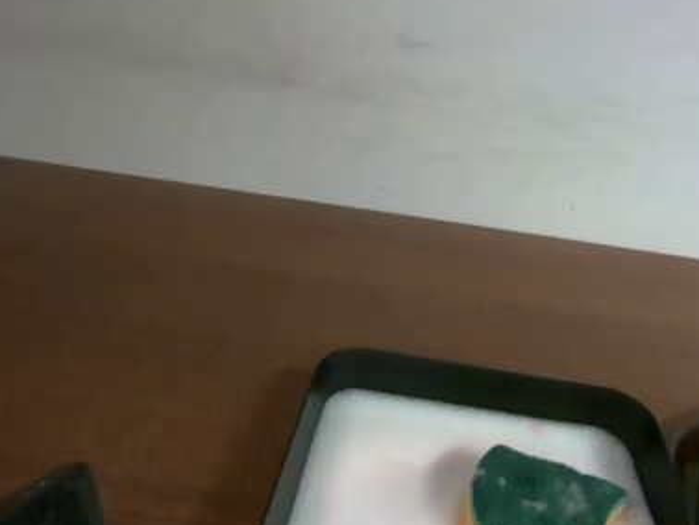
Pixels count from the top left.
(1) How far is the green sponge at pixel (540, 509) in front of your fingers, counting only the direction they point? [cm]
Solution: 12.2 cm
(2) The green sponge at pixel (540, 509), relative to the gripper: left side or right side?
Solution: right
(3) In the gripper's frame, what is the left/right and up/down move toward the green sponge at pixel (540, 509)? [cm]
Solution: right 6.2 cm, down 13.6 cm
